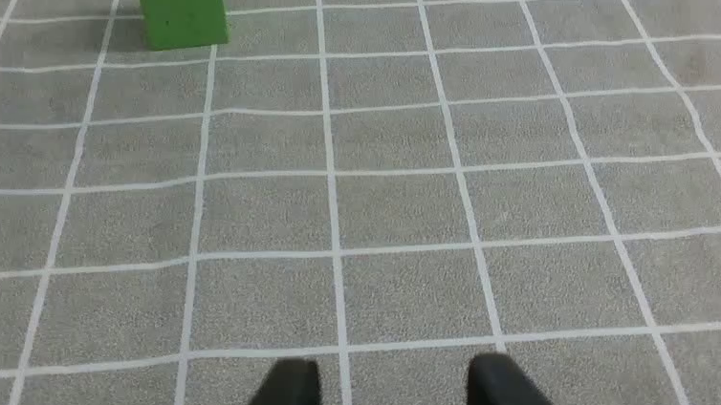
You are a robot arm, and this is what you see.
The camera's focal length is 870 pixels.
> For this image, determine the depth of the point at (410, 199). A rough figure will do.
320 millimetres
> For this image, determine the depth of the point at (3, 65). A rough figure will do.
387 millimetres
> For this image, determine the depth of the point at (324, 351). A rough figure will do.
270 millimetres
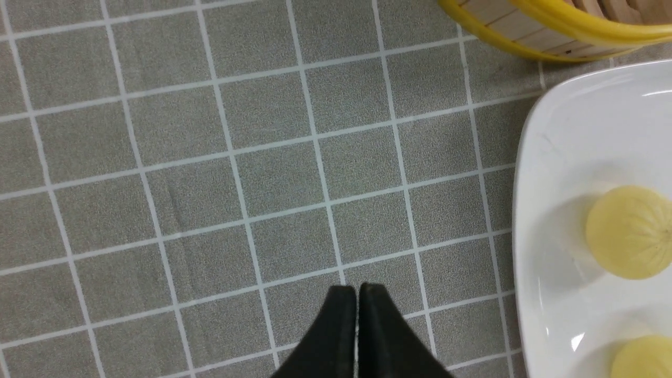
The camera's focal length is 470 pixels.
> For this image, determine the depth of the point at (618, 350). A rough figure will do.
311 millimetres
> For this image, determine the depth of the point at (532, 229). A rough figure will do.
291 millimetres
> For this image, determine the depth of the point at (506, 192). A rough figure will do.
296 millimetres
